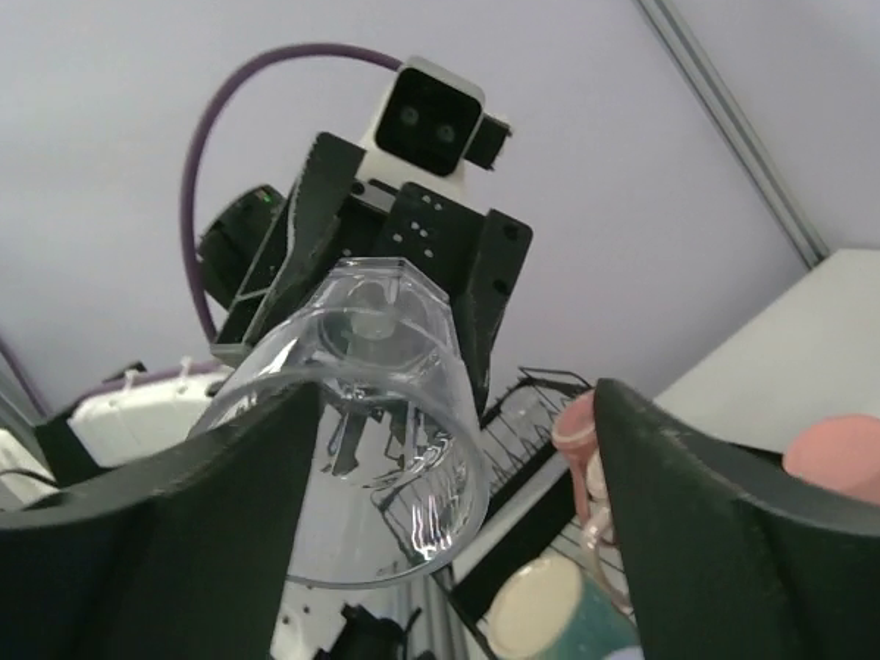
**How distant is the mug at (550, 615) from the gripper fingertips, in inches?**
10.3 inches

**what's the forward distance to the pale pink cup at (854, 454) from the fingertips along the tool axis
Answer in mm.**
59 millimeters

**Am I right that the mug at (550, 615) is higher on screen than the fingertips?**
no

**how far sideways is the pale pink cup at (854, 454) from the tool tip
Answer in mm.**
right 214 millimeters

